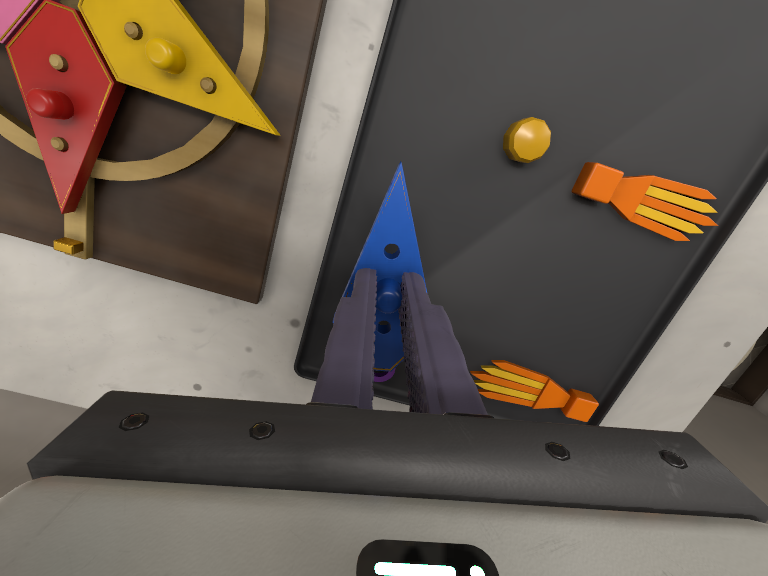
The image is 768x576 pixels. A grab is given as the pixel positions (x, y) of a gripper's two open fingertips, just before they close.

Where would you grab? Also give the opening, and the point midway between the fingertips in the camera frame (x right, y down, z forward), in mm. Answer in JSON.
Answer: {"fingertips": [[565, 172], [619, 191]], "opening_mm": 47, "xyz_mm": [159, -81, 271]}

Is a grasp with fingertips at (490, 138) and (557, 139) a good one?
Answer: Yes

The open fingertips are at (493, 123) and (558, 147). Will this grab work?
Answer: Yes

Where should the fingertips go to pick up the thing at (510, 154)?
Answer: [[519, 176], [527, 102]]

